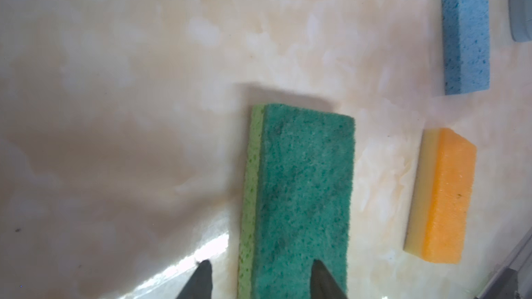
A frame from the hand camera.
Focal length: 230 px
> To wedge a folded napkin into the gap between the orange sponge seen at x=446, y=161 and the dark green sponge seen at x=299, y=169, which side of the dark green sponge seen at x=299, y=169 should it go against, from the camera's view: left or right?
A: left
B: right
B
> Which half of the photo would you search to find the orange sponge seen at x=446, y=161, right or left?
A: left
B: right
B
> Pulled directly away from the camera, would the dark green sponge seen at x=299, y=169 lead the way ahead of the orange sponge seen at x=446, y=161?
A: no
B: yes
A
